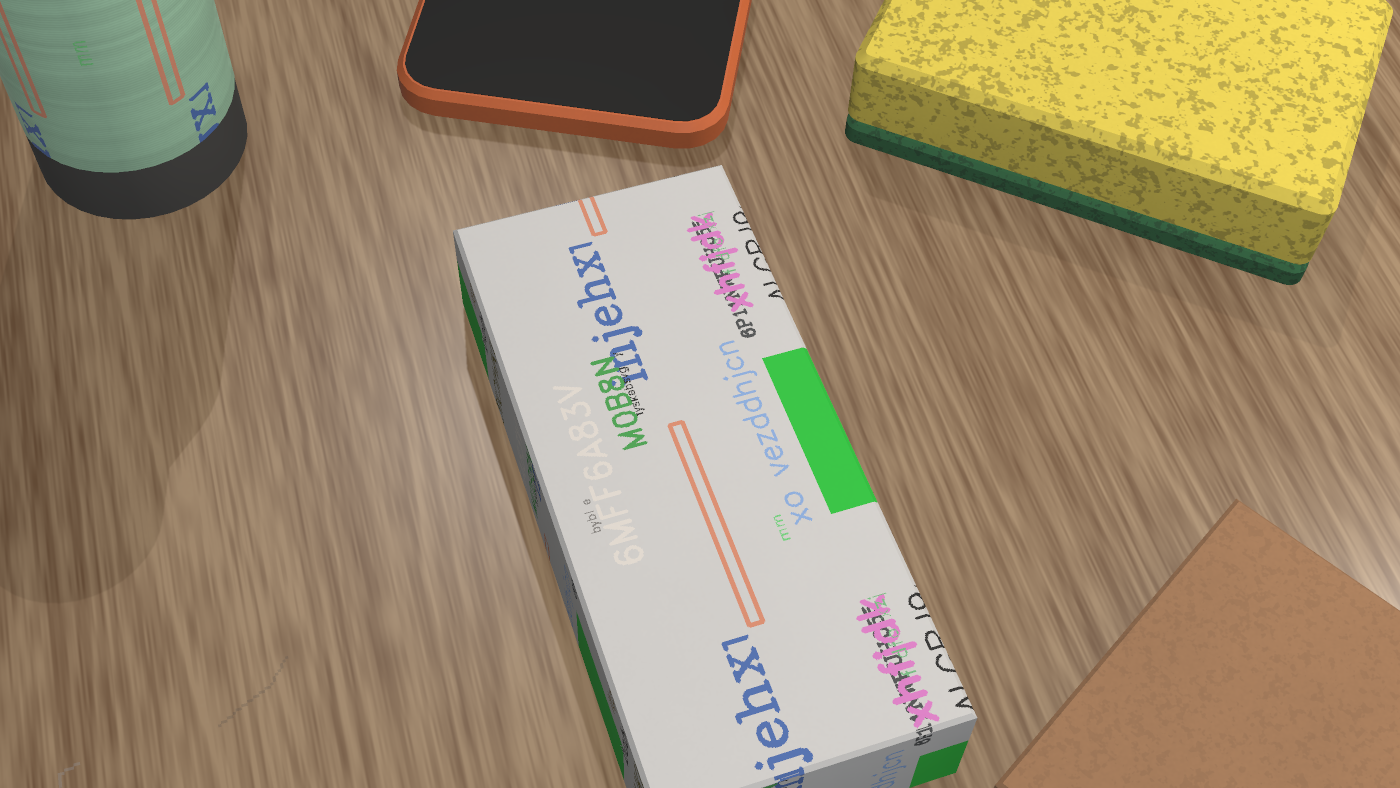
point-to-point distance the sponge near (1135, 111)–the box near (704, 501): 12.8 cm
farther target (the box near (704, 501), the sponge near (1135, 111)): the sponge
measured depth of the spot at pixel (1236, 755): 28.6 cm
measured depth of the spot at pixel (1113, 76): 36.5 cm
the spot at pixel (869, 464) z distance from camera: 34.1 cm
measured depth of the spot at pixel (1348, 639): 29.8 cm
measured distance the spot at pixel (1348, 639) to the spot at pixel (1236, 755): 3.1 cm
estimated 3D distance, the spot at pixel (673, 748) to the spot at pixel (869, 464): 8.3 cm
